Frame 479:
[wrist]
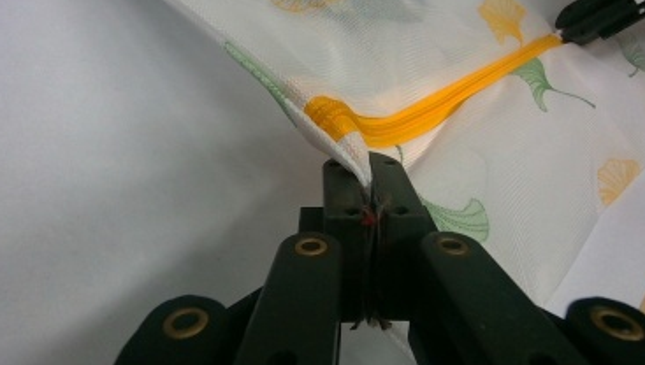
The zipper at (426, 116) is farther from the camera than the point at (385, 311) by 3.8 inches.
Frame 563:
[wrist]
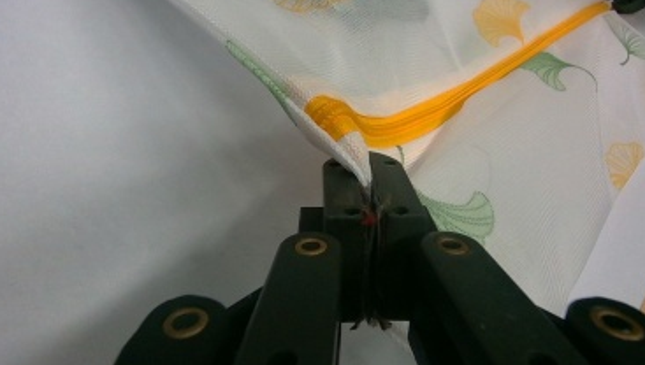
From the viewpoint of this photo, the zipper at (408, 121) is 7.2 inches away.
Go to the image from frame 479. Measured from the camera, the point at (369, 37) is 7.3 inches away.
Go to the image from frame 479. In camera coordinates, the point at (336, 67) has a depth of 6.7 inches.
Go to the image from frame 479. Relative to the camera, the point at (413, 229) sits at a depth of 3.1 inches.
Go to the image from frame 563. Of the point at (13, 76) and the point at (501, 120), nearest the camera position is the point at (13, 76).
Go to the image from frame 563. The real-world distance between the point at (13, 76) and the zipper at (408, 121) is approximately 6.1 inches.
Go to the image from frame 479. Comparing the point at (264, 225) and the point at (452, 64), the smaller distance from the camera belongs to the point at (264, 225).
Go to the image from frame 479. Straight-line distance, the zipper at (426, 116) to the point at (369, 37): 1.9 inches.
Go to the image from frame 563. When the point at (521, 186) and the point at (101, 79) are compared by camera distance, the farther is the point at (521, 186).
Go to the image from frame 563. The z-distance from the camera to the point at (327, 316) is 2.2 inches.
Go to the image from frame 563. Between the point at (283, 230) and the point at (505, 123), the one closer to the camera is the point at (283, 230).
